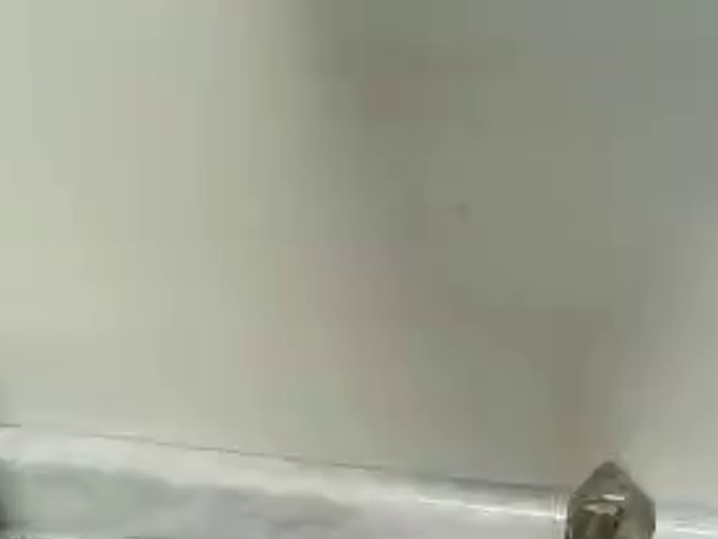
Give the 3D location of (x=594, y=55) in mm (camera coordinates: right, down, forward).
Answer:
(113, -101, 314)

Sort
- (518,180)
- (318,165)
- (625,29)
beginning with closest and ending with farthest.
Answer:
(625,29) → (518,180) → (318,165)

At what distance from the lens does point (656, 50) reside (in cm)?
30.3

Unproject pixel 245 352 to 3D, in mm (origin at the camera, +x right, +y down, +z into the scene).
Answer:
(-77, 59, 460)

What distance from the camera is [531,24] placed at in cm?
32.1

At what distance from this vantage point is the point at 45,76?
1.392 feet

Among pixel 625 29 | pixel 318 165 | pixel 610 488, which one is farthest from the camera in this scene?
pixel 318 165

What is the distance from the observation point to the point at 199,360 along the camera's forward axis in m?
0.477

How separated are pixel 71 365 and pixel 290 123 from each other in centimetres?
26.8

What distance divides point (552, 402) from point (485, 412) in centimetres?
4.8

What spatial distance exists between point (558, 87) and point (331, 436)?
0.281 metres

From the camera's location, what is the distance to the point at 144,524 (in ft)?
1.731

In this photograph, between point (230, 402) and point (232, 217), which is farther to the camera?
point (230, 402)

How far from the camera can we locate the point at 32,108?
43.6cm

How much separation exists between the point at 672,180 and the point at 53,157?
1.172 feet

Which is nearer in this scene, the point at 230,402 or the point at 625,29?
the point at 625,29

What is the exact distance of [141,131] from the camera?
417 mm

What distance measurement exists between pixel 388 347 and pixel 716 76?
0.241 meters

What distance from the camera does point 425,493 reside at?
0.441 metres

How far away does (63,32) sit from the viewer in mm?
409

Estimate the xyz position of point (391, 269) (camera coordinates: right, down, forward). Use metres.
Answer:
(0.020, 0.001, 0.396)

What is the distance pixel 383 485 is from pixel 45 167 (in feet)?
0.941

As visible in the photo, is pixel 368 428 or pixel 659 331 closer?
pixel 659 331
